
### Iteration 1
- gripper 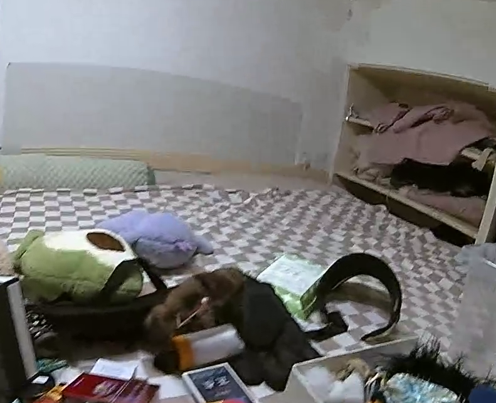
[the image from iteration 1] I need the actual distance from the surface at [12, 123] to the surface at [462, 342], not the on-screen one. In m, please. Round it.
1.3m.

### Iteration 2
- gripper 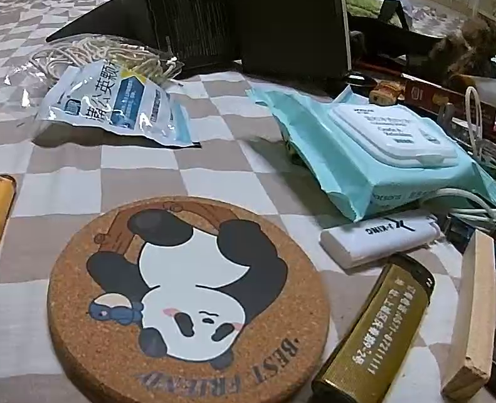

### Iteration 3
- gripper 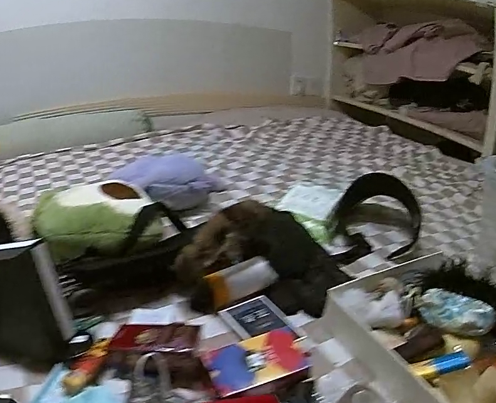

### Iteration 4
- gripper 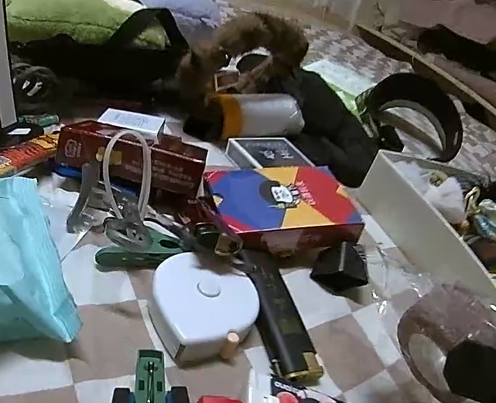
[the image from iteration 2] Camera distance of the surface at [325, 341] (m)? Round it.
0.1m.
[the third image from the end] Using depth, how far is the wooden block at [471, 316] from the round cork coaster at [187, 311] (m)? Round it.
0.1m.
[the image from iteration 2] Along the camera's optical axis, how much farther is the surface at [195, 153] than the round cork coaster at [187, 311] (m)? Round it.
0.1m.
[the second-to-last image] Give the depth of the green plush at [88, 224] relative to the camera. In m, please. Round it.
0.5m.
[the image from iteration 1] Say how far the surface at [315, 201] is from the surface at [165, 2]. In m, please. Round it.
0.9m.
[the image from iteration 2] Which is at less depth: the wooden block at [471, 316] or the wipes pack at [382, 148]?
The wooden block.
